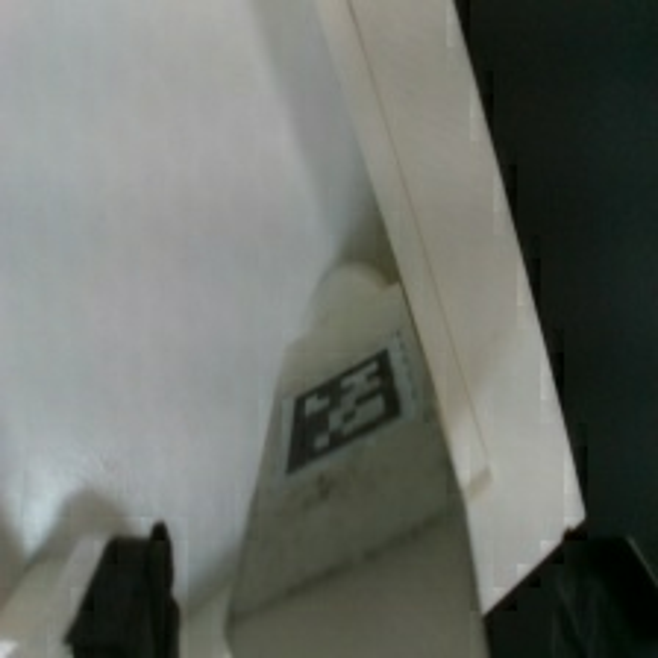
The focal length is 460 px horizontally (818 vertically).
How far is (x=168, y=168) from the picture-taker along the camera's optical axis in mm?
136

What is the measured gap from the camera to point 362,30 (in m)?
0.107

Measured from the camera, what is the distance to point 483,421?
124mm

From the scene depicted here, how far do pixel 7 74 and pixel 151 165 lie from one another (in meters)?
0.042

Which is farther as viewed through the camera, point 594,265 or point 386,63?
point 594,265

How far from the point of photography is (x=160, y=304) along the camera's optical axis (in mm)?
142

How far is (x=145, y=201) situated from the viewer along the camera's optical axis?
137 millimetres

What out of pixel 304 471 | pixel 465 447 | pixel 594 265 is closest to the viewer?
pixel 304 471

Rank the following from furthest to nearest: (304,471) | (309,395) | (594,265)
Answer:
(594,265) → (309,395) → (304,471)

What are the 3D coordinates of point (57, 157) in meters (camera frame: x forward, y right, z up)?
(0.134, -0.080, 0.027)

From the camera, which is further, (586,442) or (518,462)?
(586,442)

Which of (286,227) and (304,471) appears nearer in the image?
(304,471)

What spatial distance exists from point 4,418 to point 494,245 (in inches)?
5.88

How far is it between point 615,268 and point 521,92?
1.75 inches

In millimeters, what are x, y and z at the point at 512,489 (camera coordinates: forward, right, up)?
(127, 49, -25)

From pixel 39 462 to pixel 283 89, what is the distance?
0.336 feet

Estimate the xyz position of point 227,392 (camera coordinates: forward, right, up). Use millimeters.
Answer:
(146, -34, -12)

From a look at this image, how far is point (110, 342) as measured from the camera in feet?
0.469

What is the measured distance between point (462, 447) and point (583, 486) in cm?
6.0

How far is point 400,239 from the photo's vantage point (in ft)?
0.378

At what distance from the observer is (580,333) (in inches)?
5.85

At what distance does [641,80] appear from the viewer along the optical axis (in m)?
0.137

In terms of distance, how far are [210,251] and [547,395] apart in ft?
0.321
